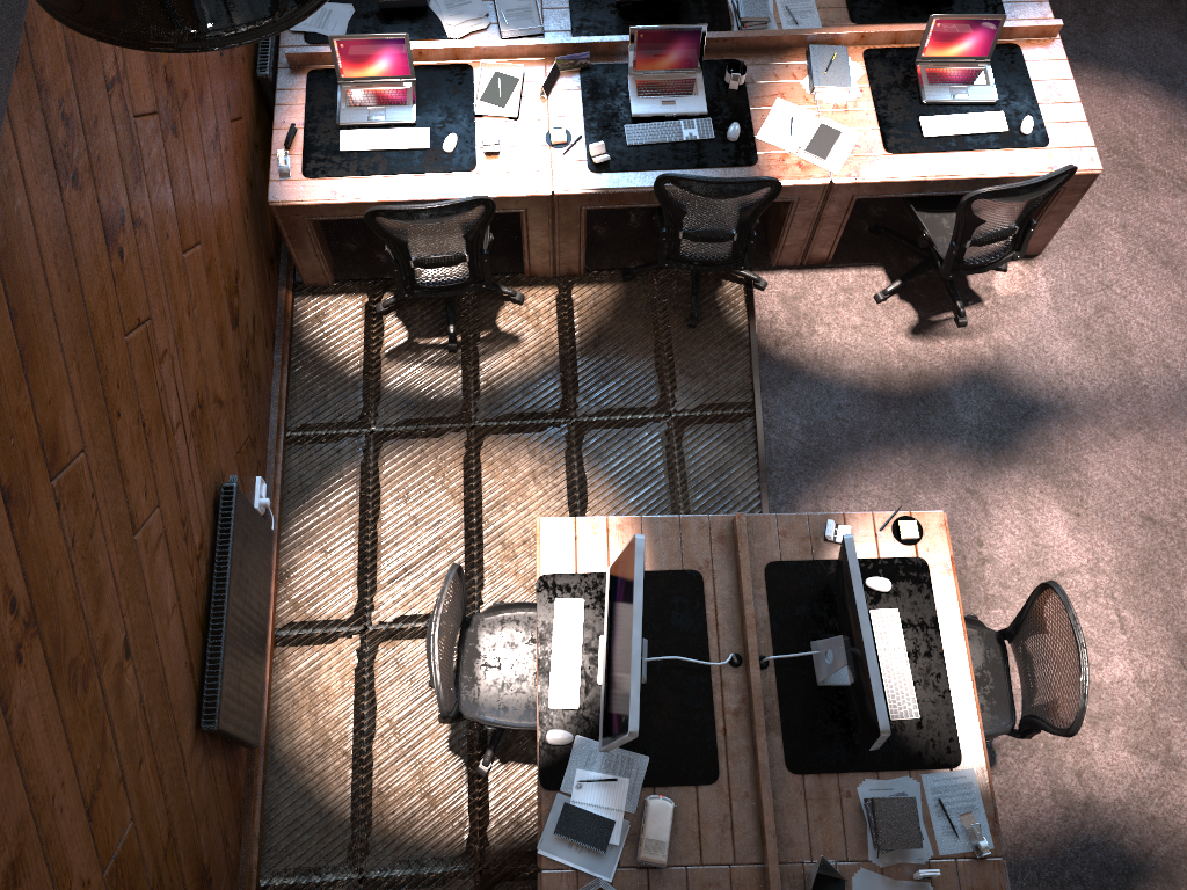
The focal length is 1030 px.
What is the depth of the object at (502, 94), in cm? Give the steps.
Edges: (499, 63), (499, 116)
Real span ≈ 26.9 cm
Apparent span = 116 − 63 = 53 px
Depth = focal length × real span ÷ apparent span = 1030 × 26.9 ÷ 53 = 522.8 cm
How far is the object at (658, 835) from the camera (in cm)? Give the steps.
Edges: (660, 795), (651, 866)
Real span ≈ 26.2 cm
Apparent span = √((660 − 651)² + (866 − 795)²) = 72 px
Depth = focal length × real span ÷ apparent span = 1030 × 26.2 ÷ 72 = 374.8 cm
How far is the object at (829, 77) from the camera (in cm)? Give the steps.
Edges: (808, 73), (863, 73)
Real span ≈ 28.1 cm
Apparent span = 863 − 808 = 55 px
Depth = focal length × real span ÷ apparent span = 1030 × 28.1 ÷ 55 = 526.2 cm
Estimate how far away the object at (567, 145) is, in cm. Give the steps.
Edges: (546, 133), (577, 142)
Real span ≈ 15.9 cm
Apparent span = √((577 − 546)² + (142 − 133)²) = 32 px
Depth = focal length × real span ÷ apparent span = 1030 × 15.9 ÷ 32 = 511.8 cm
